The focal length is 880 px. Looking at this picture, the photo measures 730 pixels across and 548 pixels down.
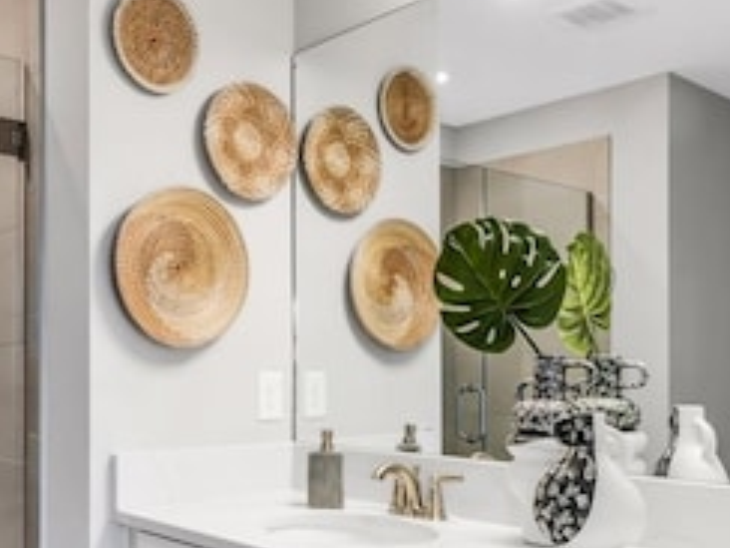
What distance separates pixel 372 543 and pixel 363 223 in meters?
0.86

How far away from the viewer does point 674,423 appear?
65.6 inches

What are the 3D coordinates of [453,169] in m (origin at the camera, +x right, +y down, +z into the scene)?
(0.19, -0.23, 2.09)

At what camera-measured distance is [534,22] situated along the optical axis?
197 centimetres

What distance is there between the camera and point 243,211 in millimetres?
2248

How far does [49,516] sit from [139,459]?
0.32 metres

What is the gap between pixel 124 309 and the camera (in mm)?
1977

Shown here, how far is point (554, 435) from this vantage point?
67.7 inches

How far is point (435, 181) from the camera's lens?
2.15 metres

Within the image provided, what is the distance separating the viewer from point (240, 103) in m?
2.26

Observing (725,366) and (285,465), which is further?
(285,465)

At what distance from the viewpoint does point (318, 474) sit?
6.77ft

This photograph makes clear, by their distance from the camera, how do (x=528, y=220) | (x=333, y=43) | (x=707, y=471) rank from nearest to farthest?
(x=707, y=471), (x=528, y=220), (x=333, y=43)

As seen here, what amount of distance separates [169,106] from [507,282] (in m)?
0.90

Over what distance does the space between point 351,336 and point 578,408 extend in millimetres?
739

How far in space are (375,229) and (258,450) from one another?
2.09ft

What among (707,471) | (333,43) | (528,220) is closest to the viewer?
(707,471)

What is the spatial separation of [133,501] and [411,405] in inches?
27.7

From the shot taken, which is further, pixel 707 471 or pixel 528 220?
pixel 528 220

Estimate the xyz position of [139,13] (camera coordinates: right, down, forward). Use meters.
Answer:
(-0.54, -0.60, 2.06)

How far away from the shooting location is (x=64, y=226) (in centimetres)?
205

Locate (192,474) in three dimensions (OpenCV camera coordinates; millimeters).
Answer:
(-418, 483, 2049)
